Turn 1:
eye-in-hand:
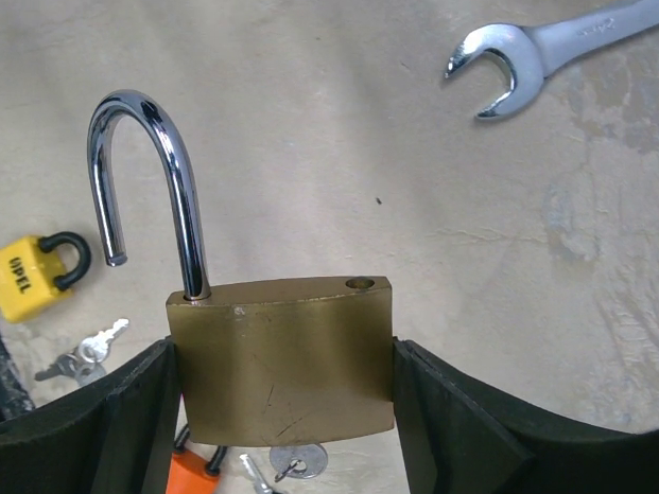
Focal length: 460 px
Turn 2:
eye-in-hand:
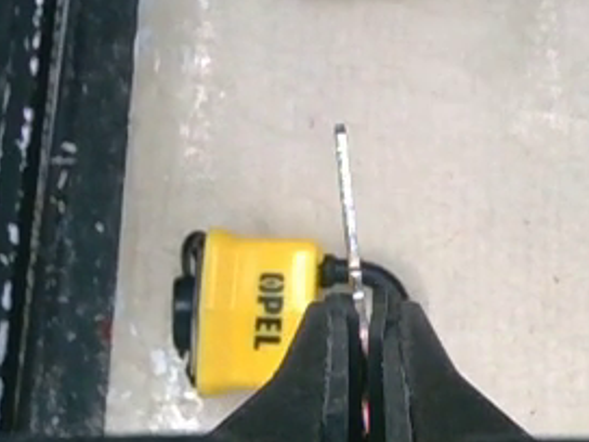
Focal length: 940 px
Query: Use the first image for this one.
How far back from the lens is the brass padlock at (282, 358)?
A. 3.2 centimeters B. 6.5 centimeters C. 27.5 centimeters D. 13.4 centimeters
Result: D
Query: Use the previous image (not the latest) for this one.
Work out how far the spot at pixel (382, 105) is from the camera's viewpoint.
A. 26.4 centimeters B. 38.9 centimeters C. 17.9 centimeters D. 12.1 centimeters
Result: A
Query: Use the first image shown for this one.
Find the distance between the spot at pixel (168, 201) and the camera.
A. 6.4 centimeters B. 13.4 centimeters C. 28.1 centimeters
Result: C
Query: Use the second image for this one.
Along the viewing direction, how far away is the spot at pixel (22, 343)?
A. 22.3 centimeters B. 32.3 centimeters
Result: B
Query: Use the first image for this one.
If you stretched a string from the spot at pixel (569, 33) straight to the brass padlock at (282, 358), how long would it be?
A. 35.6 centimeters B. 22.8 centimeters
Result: B
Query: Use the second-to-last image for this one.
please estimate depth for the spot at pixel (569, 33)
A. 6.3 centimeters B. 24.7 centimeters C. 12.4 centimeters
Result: B
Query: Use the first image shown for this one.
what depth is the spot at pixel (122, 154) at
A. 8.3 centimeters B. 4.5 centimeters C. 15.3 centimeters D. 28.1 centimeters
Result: D
